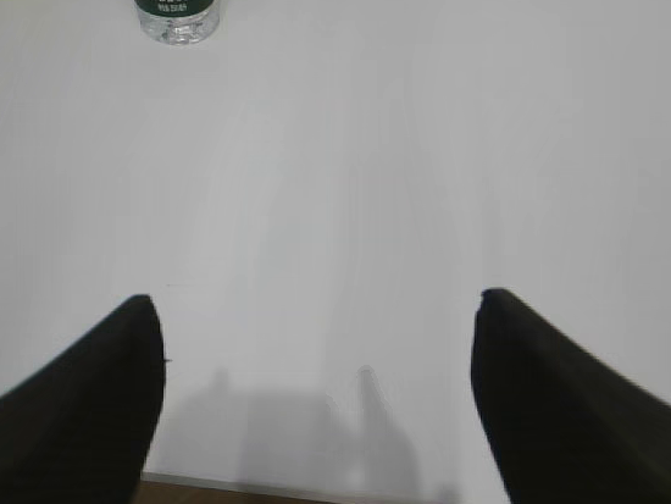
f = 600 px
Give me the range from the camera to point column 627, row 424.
Estimated at 7.6 cm.
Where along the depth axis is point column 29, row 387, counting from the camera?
Looks like 8.6 cm.
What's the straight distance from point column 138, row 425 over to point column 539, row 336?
It's about 7.0 cm.
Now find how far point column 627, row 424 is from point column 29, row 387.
It's about 8.0 cm.
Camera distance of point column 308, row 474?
Looks like 27.6 cm.
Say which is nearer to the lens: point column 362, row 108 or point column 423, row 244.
I'd say point column 423, row 244.
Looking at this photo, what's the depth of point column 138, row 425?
The camera is 10.7 cm from point column 138, row 425.
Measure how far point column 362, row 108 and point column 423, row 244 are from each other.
roughly 11.3 cm
